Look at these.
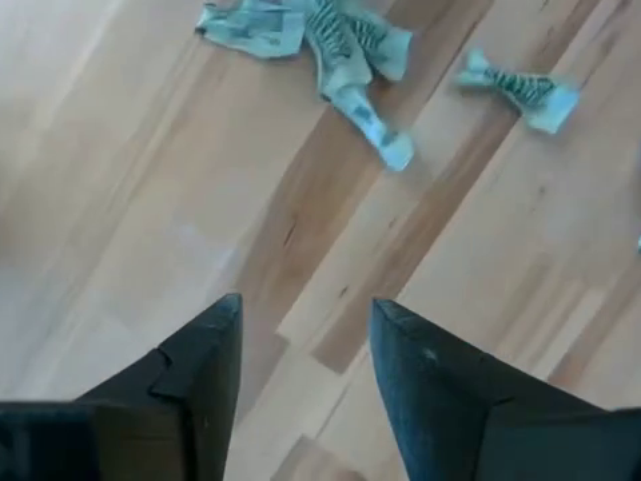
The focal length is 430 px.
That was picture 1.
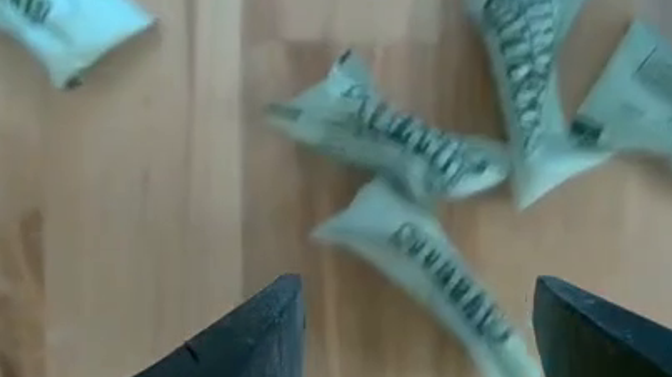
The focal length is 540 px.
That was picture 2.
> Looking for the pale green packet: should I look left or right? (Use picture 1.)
right
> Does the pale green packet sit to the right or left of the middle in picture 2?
right
